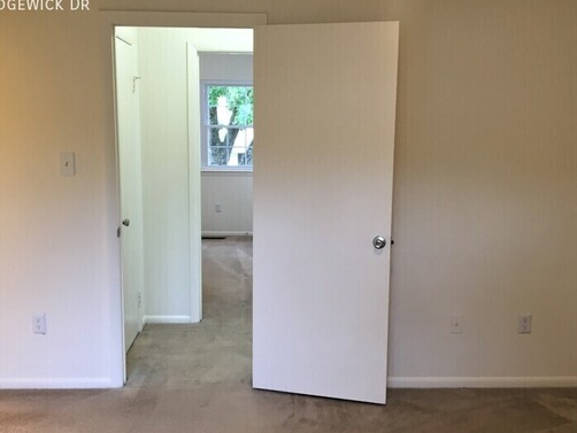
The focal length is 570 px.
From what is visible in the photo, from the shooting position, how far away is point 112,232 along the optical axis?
9.85ft

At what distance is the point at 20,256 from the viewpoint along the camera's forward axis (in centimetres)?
300

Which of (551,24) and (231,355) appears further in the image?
(231,355)

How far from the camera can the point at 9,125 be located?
289 centimetres

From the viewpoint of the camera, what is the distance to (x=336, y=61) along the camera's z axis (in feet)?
9.08

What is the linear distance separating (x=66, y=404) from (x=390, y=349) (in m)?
1.74

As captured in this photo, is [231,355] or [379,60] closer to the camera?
[379,60]

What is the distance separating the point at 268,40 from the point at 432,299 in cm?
162

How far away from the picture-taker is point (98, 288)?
3.04m

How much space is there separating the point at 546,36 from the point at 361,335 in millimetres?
1814

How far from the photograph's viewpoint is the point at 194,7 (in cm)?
285

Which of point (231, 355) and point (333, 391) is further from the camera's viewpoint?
point (231, 355)

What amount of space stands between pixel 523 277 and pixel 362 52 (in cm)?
150

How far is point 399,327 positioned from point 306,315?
1.79 feet

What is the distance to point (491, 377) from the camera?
3172 mm

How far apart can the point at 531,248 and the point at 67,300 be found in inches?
99.3

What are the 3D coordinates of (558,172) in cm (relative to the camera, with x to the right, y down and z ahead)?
(143, -23, 303)

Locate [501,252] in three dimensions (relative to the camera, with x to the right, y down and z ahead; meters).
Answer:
(1.15, 0.19, 3.08)

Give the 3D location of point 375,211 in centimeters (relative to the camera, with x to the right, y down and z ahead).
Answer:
(43, -2, 284)

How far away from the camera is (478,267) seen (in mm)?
3091

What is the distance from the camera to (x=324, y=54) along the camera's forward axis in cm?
277
